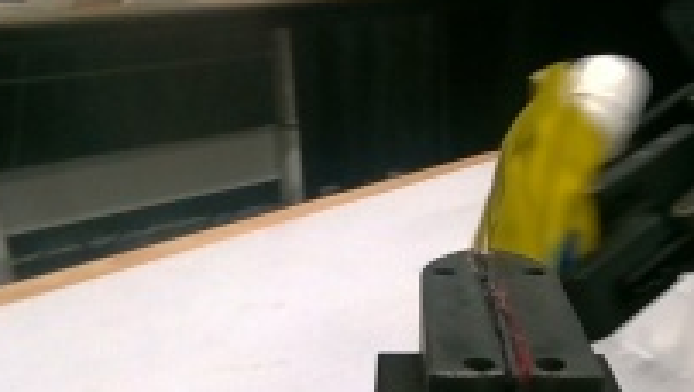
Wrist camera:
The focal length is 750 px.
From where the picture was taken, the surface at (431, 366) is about 8 cm away.
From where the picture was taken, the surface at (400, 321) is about 47 cm away.
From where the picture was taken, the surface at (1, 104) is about 171 cm away.
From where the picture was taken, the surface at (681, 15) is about 25 cm away.
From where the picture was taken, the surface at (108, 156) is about 184 cm away.
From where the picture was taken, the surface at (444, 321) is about 9 cm away.
